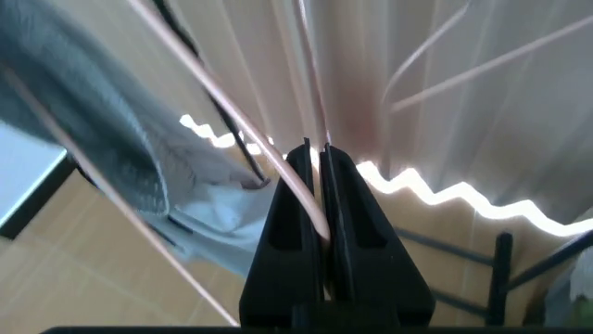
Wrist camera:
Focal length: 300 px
Q1. Distance of pixel (59, 231) from the lens? Round it.
A1. 135 centimeters

Q2. Estimate how far from the lens pixel (120, 245) is. Round it.
A2. 125 centimeters

Q3. Need depth of pixel (113, 321) from the camera. Round it.
A3. 111 centimeters

Q4. Guess how far pixel (407, 176) is from the lens. Round it.
A4. 112 centimeters

Q5. Roughly how far is pixel (481, 15) from pixel (107, 220) in the actual scene? Round it.
A5. 150 centimeters

Q6. If I'm looking through this camera, how far away is pixel (107, 220)? Round it.
A6. 132 centimeters

Q7. What depth does the camera see pixel (481, 15) at? Round it.
A7. 59 centimeters

Q8. please estimate depth for pixel (452, 95)
Round it.
A8. 78 centimeters

